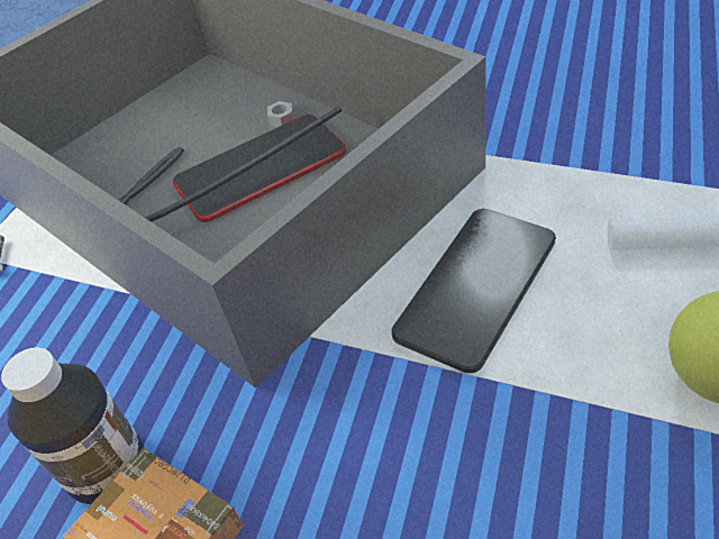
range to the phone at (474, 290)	58.7 centimetres
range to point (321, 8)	68.9 centimetres
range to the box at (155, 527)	46.9 centimetres
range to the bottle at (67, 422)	45.6 centimetres
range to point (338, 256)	57.0 centimetres
